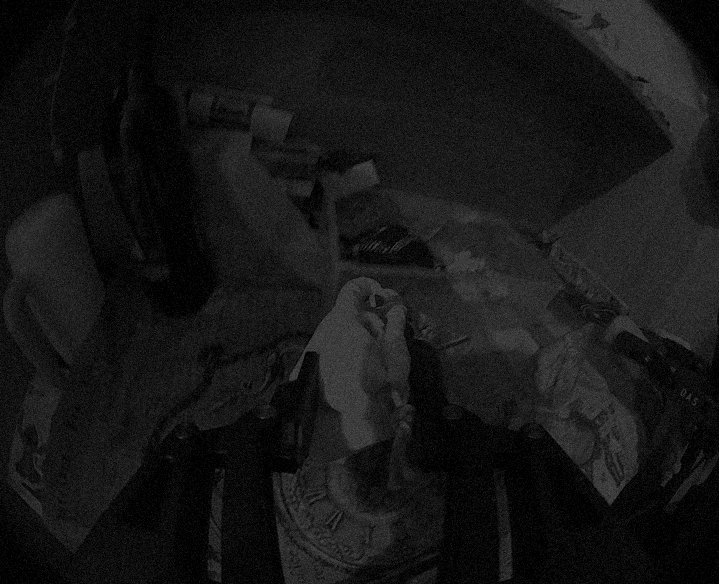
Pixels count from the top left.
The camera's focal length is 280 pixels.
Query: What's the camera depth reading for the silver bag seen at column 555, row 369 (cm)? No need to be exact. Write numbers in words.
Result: Twenty centimetres
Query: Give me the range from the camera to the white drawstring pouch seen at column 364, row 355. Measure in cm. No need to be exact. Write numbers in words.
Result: Eleven centimetres
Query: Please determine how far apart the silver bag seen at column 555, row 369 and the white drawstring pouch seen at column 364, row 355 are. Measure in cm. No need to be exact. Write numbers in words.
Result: Twenty-one centimetres
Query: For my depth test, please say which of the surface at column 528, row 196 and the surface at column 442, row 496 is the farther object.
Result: The surface at column 528, row 196
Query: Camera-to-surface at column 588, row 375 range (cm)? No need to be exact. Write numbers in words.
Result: Twenty-three centimetres
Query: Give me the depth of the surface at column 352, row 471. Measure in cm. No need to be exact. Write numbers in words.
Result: Fifteen centimetres
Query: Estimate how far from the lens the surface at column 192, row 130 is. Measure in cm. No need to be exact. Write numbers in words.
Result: Twenty centimetres
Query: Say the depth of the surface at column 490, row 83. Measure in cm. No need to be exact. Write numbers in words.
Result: Thirty-one centimetres
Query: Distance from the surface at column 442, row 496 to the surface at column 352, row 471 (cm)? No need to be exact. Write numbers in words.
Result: Six centimetres
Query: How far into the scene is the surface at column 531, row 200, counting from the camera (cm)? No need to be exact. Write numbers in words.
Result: Forty-six centimetres
